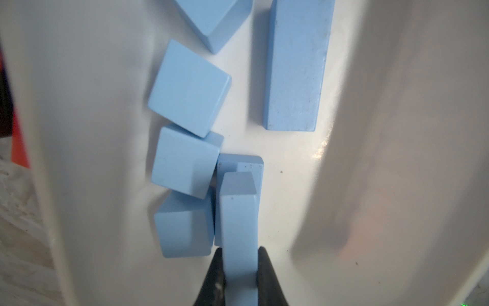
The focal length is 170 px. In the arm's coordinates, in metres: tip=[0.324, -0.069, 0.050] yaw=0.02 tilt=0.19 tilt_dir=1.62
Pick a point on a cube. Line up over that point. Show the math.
Cube: pixel (186, 158)
Going straight down, the gripper lands at: (241, 254)
Offset right in the image ~ -0.028 m
Offset up in the image ~ 0.051 m
Image right, in the arm's axes = (cos(yaw), sin(yaw)) = (cos(0.02), sin(0.02)) = (1.000, 0.020)
Image up, in the arm's axes = (-sin(yaw), cos(yaw)) = (-0.020, 1.000)
Move = offset right * image right + offset up * image up = -0.028 * (1.000, 0.020) + 0.051 * (-0.020, 1.000) = (-0.029, 0.050) m
Target = tip + move = (0.324, -0.069) + (-0.029, 0.050) = (0.295, -0.019) m
Length of the move = sqrt((-0.029)**2 + 0.050**2) = 0.058 m
Already lined up (within 0.02 m)? 0.058 >= 0.02, so no
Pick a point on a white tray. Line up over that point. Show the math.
White tray: pixel (374, 207)
Going straight down, the gripper lands at: (241, 254)
Offset right in the image ~ 0.087 m
Offset up in the image ~ 0.013 m
Image right, in the arm's axes = (cos(yaw), sin(yaw)) = (cos(0.02), sin(0.02)) = (1.000, 0.020)
Image up, in the arm's axes = (-sin(yaw), cos(yaw)) = (-0.020, 1.000)
Move = offset right * image right + offset up * image up = 0.087 * (1.000, 0.020) + 0.013 * (-0.020, 1.000) = (0.087, 0.015) m
Target = tip + move = (0.324, -0.069) + (0.087, 0.015) = (0.411, -0.054) m
Length of the move = sqrt(0.087**2 + 0.015**2) = 0.088 m
Already lined up (within 0.02 m)? 0.088 >= 0.02, so no
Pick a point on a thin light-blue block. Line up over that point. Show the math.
Thin light-blue block: pixel (299, 19)
Going straight down, the gripper lands at: (241, 254)
Offset right in the image ~ 0.029 m
Offset up in the image ~ 0.111 m
Image right, in the arm's axes = (cos(yaw), sin(yaw)) = (cos(0.02), sin(0.02)) = (1.000, 0.020)
Image up, in the arm's axes = (-sin(yaw), cos(yaw)) = (-0.020, 1.000)
Move = offset right * image right + offset up * image up = 0.029 * (1.000, 0.020) + 0.111 * (-0.020, 1.000) = (0.027, 0.112) m
Target = tip + move = (0.324, -0.069) + (0.027, 0.112) = (0.351, 0.043) m
Length of the move = sqrt(0.027**2 + 0.112**2) = 0.115 m
Already lined up (within 0.02 m)? 0.115 >= 0.02, so no
